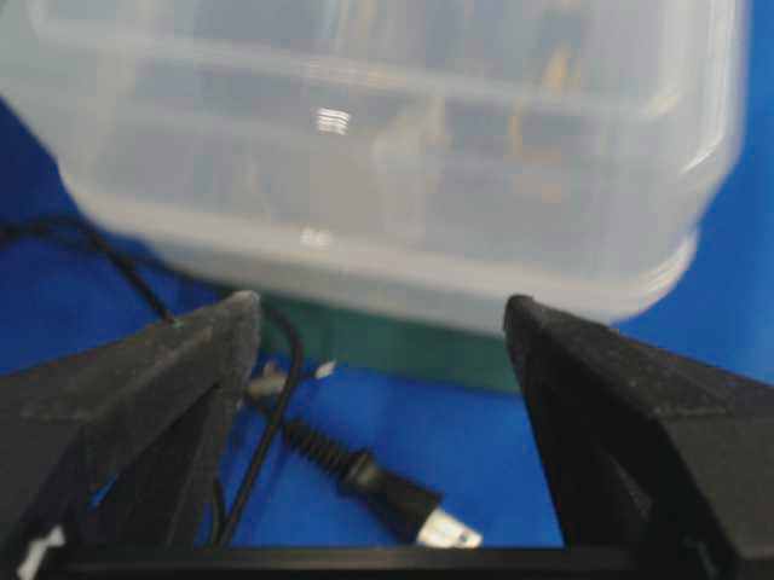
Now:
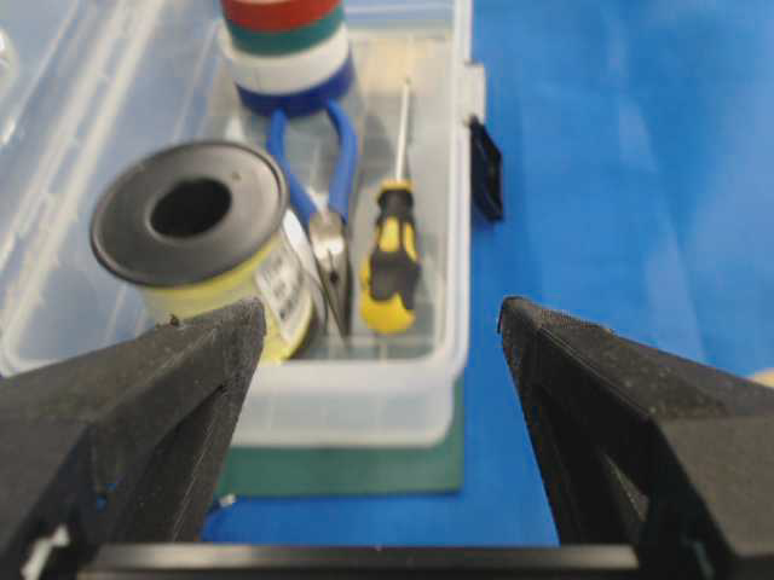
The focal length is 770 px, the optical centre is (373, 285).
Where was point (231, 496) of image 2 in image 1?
[330, 364]
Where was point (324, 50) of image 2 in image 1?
out of view
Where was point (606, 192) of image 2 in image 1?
out of view
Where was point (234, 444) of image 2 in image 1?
[336, 304]
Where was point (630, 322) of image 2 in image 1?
out of view
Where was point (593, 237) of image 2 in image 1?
out of view
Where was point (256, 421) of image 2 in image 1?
[372, 293]
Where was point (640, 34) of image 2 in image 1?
out of view
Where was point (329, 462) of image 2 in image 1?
[446, 346]
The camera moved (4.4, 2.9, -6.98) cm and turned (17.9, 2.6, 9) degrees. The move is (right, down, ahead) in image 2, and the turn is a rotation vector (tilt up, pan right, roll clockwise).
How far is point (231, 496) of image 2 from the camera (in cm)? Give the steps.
Same point in image 1: (330, 364)
Lens distortion: small
Corrected for the turn = (330, 364) rotated by (-17.9, -2.6, -9) degrees = (324, 633)
Shift in y = 633 − 496 = 137 px
Pixels from centre = 633 − 285 = 348 px
Depth = (focal length × move down − pixels from centre × move ahead) ÷ shift = (770 × 2.9 − 348 × (-6.98)) ÷ 137 = (2233 − (-2429.04)) ÷ 137 = 4662.04 ÷ 137 = 34.0 cm
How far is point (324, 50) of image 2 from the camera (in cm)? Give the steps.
Same point in image 1: out of view, so can't triangulate
Estimated depth ≈ 42.5 cm
